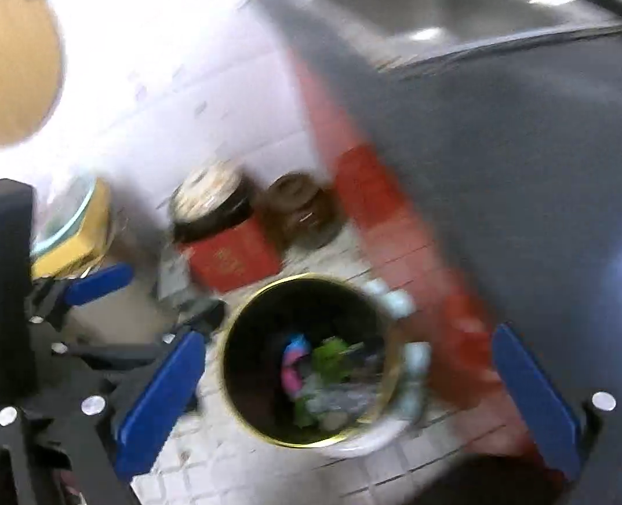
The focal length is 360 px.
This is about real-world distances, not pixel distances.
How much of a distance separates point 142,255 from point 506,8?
3.719 feet

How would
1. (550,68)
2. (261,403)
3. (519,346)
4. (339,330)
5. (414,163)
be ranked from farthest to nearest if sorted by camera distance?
(339,330), (261,403), (550,68), (414,163), (519,346)

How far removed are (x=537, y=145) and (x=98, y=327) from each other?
1104 millimetres

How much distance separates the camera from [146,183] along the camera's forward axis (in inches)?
42.06

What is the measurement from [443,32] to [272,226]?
729 mm

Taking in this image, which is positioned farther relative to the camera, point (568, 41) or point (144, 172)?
point (144, 172)

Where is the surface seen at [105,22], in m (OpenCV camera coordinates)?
(-0.551, -0.568, 0.661)

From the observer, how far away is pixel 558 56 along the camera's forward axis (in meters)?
0.266

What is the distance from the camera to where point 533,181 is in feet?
0.628

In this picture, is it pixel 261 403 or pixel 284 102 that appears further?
pixel 284 102

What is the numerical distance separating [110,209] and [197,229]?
294mm

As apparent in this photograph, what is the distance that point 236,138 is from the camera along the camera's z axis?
1.047 m

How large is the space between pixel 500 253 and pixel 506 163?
7.4 centimetres

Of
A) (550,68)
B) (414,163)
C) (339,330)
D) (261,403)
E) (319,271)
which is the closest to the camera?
(414,163)

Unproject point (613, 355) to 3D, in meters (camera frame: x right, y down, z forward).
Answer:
(0.144, 0.054, 0.121)

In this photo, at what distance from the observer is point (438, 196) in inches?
8.08

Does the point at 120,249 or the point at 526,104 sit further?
the point at 120,249

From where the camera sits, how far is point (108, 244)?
34.13 inches

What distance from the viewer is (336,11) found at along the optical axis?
17.67 inches

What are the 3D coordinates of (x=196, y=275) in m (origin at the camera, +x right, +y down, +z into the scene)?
(-0.364, 0.077, 1.097)

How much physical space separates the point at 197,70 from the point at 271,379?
0.792m

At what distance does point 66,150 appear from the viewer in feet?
2.906

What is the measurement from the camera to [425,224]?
0.204 metres
